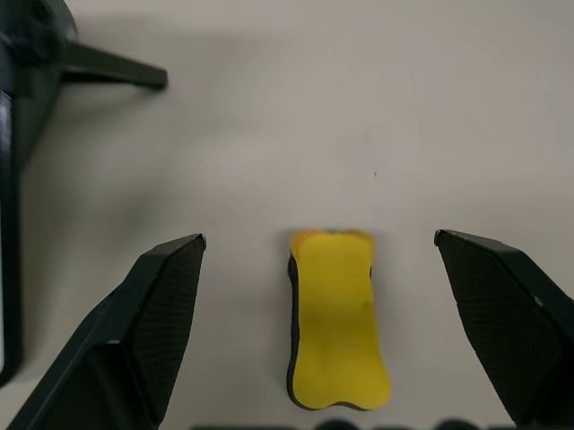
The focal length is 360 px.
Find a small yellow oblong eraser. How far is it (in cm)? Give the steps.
Pixel: (336, 315)
Edges: (338, 404), (340, 231)
Apparent size = √((340 - 338)² + (404 - 231)²) = 173 px
Actual size ≈ 7.2 cm
Distance = focal length × actual size / apparent size = 360 × 7.2 / 173 = 15.0 cm
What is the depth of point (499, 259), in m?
0.07
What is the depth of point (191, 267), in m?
0.09
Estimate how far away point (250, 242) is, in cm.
17.8
